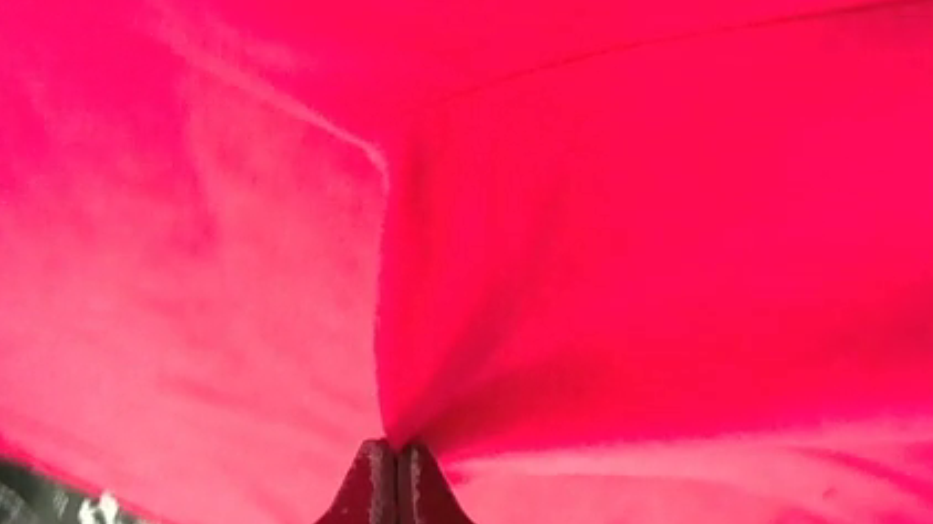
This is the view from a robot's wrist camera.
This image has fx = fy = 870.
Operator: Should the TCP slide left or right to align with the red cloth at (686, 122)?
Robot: It's right for the red cloth at (686, 122).
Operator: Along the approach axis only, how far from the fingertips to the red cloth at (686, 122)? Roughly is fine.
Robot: Approximately 0.05 m.
